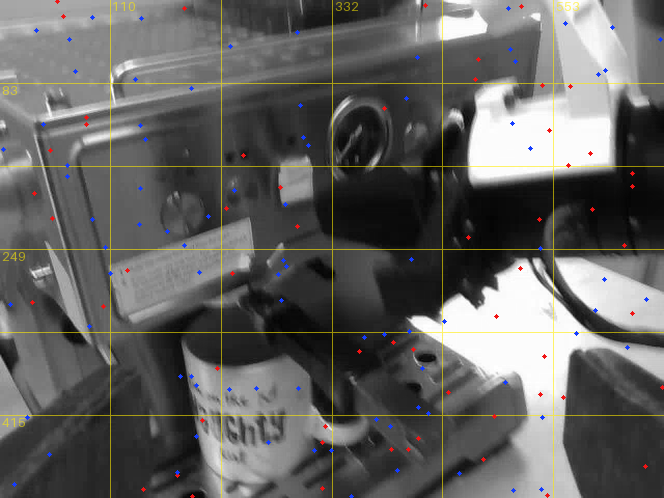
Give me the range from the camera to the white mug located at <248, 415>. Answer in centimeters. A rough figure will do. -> 39 cm or so.
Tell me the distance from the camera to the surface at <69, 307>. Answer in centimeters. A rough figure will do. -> 28 cm or so.
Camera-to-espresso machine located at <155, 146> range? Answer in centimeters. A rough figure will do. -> I'd say 26 cm.
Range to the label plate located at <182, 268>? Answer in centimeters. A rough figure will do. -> It's roughly 29 cm from the lens.
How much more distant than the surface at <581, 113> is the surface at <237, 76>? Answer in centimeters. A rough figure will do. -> It's 5 cm farther away.
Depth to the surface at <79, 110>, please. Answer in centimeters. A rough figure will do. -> The surface at <79, 110> sits about 24 cm away.
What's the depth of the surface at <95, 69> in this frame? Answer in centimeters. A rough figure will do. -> Its depth is about 30 cm.
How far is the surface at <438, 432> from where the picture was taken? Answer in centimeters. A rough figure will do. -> 27 cm.
